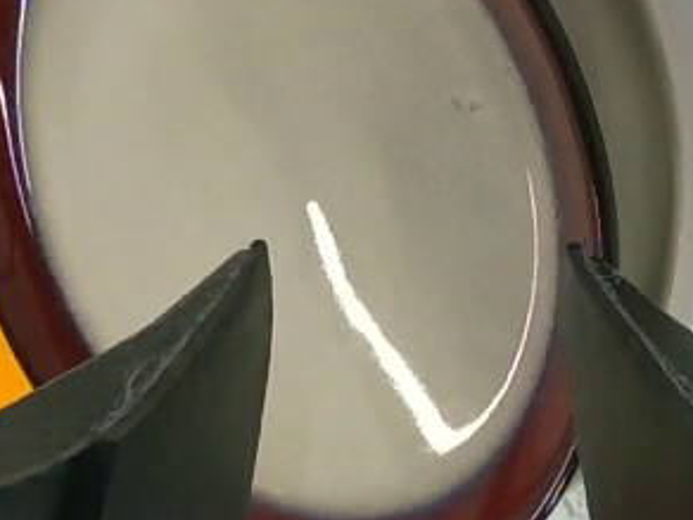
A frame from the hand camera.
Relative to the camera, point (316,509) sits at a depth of 24.8 centimeters.
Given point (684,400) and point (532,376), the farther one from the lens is point (532,376).
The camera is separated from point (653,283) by 18.7 centimeters.
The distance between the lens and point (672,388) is 8.9 centimeters.
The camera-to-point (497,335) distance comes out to 20.1 centimeters.
